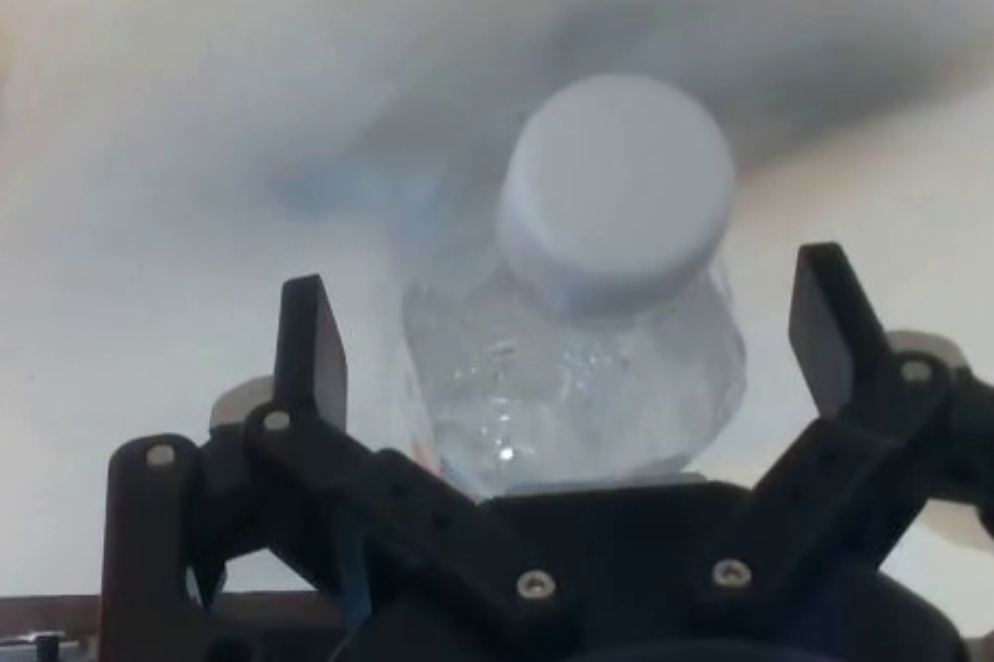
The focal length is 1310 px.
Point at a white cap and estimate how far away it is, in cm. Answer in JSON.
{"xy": [614, 208], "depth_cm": 18.0}
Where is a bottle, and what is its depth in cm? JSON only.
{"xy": [575, 351], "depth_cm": 21.2}
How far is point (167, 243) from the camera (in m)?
0.271
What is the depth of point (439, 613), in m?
0.143
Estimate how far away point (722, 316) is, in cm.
23.0
